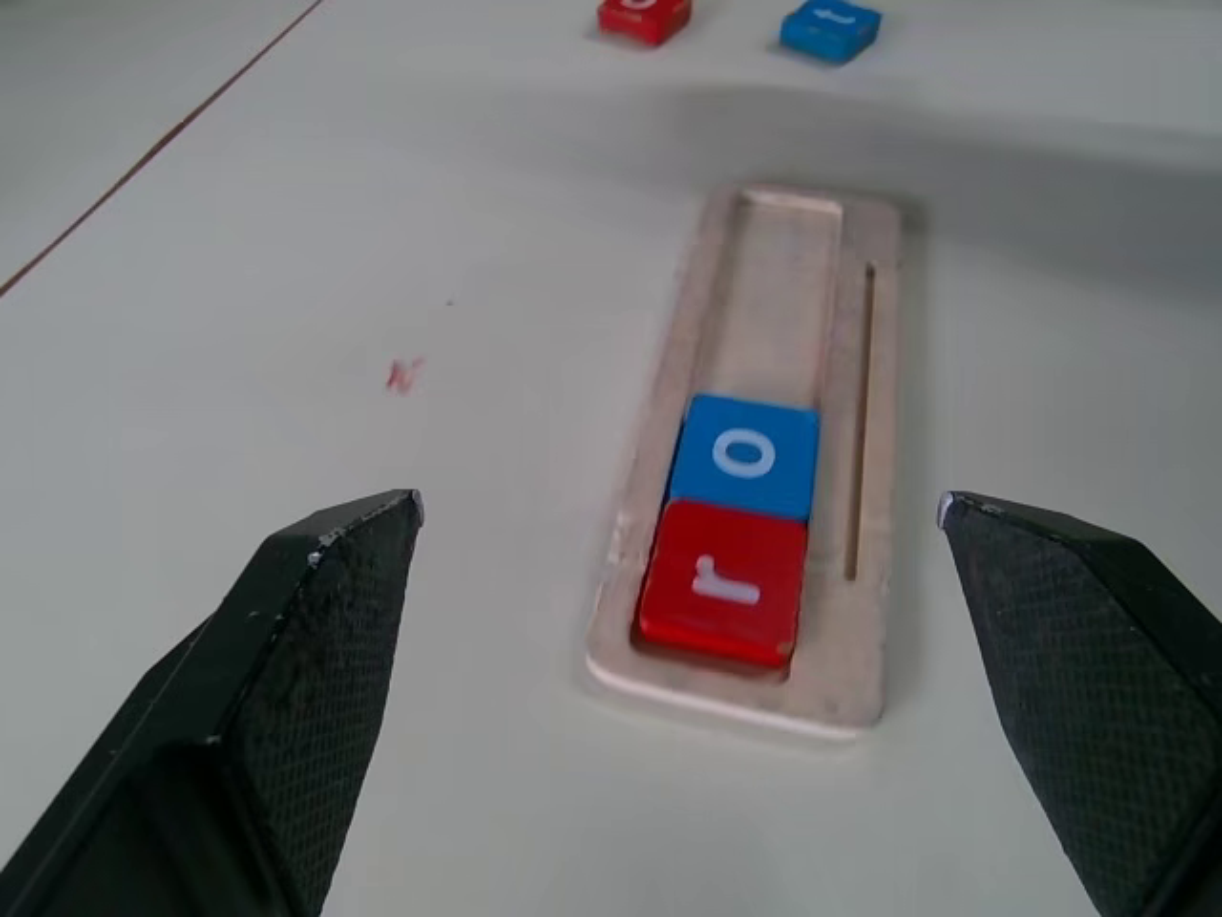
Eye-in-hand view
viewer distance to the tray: 6 inches.
